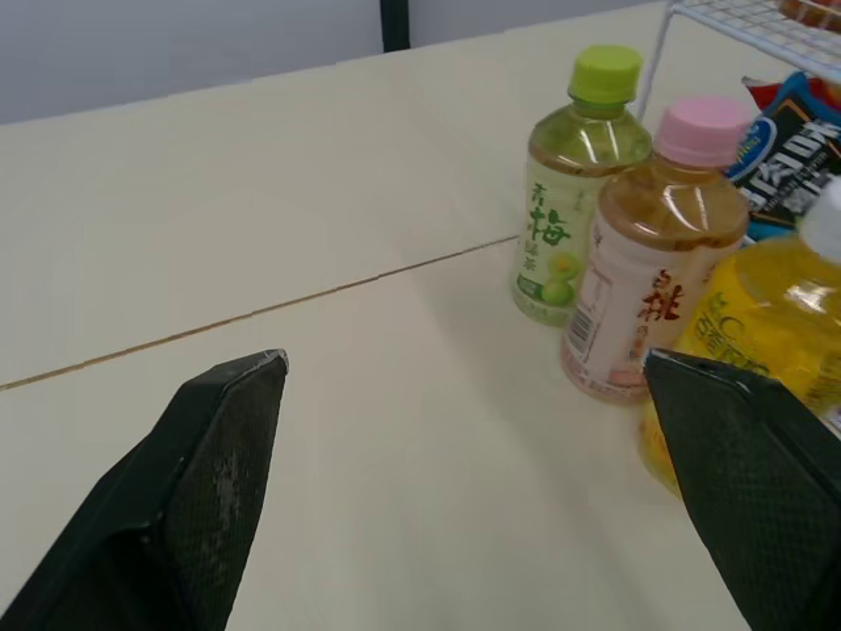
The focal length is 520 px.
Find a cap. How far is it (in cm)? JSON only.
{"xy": [606, 71], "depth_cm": 21.5}
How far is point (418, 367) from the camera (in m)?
0.32
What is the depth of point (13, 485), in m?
0.28
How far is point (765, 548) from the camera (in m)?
0.07
